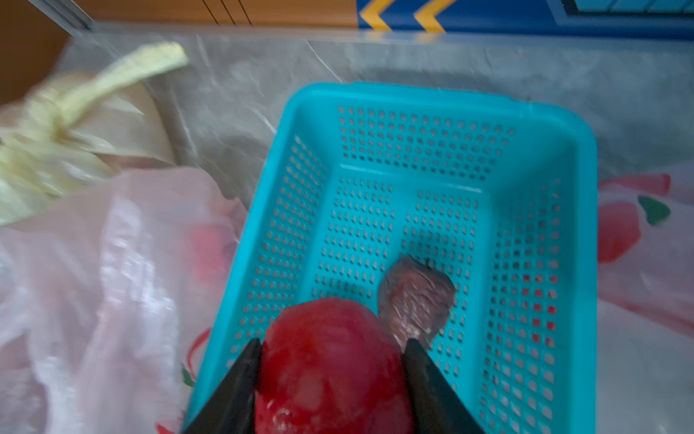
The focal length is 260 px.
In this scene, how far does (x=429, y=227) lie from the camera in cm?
31.2

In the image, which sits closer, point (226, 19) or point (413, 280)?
point (413, 280)

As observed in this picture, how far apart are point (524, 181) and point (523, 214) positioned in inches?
1.34

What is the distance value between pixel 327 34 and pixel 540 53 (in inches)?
12.15

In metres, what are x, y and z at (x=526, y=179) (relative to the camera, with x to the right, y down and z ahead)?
(0.177, -0.035, 0.262)

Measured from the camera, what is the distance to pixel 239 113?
39.9 centimetres

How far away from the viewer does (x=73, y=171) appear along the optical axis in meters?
0.29

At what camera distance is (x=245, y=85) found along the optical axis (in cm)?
41.1

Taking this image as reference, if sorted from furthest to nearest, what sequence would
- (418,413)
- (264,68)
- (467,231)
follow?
(264,68) → (467,231) → (418,413)

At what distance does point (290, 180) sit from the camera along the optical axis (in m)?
0.27

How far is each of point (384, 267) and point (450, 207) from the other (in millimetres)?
103

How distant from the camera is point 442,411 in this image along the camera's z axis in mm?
66

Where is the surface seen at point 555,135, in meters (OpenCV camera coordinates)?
(0.172, -0.063, 0.218)

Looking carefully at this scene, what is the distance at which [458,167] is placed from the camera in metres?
0.30

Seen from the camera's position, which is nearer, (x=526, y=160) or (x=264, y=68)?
(x=526, y=160)

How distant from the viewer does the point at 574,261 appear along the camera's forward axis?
0.19 m

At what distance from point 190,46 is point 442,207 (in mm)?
515

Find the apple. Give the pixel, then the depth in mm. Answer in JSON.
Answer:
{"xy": [329, 380], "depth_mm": 70}
